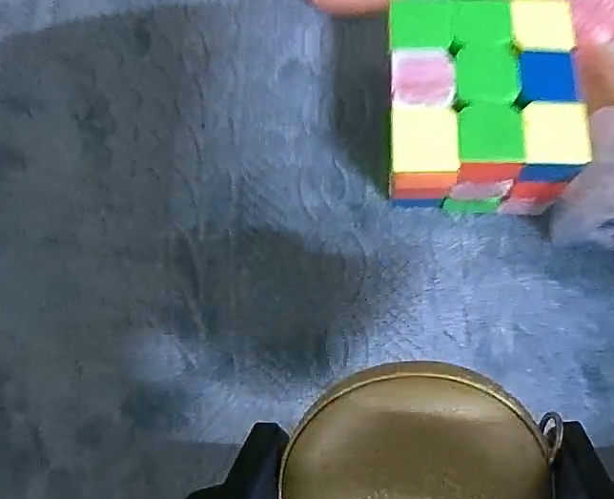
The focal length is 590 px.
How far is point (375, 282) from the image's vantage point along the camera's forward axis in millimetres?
192

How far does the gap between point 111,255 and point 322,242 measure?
7.9cm

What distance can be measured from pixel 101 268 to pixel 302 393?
0.285 ft

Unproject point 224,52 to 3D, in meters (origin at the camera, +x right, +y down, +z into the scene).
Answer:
(-0.033, -0.075, 0.215)

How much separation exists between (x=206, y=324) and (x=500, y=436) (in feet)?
0.423

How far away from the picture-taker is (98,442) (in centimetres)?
19.8

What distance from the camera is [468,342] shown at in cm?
18.4

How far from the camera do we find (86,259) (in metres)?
0.209

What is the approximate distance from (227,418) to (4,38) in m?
0.197

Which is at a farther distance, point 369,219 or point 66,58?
point 66,58

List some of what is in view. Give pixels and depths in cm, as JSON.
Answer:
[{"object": "table", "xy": [48, 184], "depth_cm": 21.7}, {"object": "puzzle cube", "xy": [485, 98], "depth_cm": 14.5}]

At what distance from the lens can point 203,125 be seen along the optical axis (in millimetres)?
211

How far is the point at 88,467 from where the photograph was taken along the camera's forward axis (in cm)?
19.7

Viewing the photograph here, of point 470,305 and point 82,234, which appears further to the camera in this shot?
point 82,234

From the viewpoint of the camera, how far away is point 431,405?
0.292ft

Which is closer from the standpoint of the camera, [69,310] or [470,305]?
[470,305]

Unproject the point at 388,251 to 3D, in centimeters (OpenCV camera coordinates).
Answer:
(2.7, 0.1, 19.3)

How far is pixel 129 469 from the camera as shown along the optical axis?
0.194 meters
